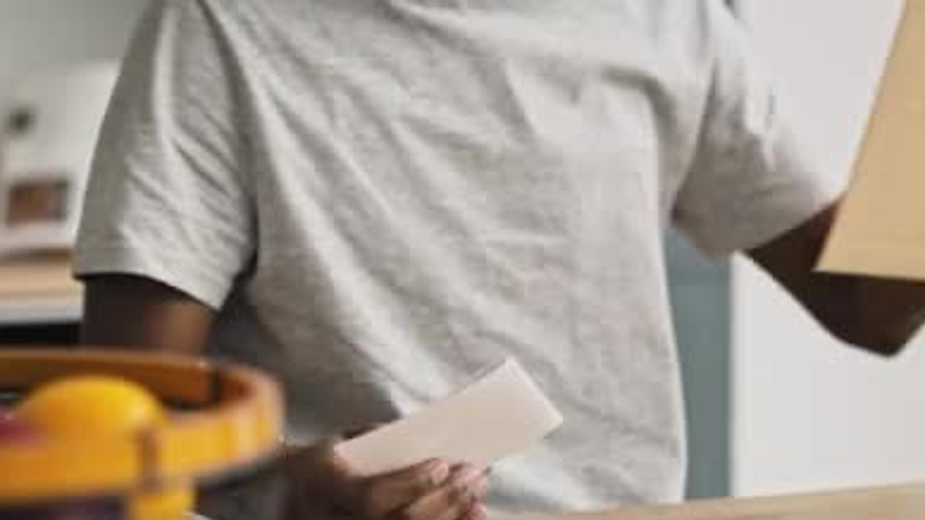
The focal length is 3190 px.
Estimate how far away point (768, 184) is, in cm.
222.3
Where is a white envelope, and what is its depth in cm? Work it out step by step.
Pixel: (461, 425)
Edges: (344, 459), (549, 401)
Span in pixels = sqrt((549 - 344)^2 + (459 - 401)^2) = 213 px
True span: about 10.8 cm
Depth = focal length * true span / span in pixels = 3190 * 10.8 / 213 = 161.7 cm
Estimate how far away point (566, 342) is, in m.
2.068
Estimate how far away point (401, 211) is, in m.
1.985
